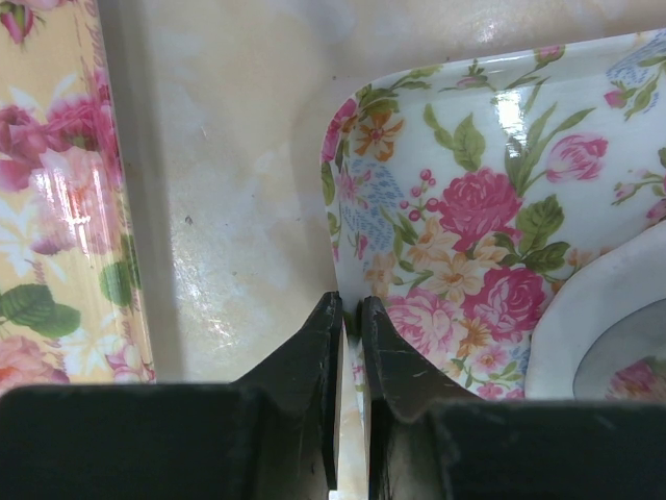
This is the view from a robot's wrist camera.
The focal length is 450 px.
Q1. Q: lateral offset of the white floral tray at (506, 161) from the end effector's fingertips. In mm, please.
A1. right: 48

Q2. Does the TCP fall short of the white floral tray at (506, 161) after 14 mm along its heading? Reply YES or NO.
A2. YES

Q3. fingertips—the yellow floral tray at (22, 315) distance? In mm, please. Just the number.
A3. 105

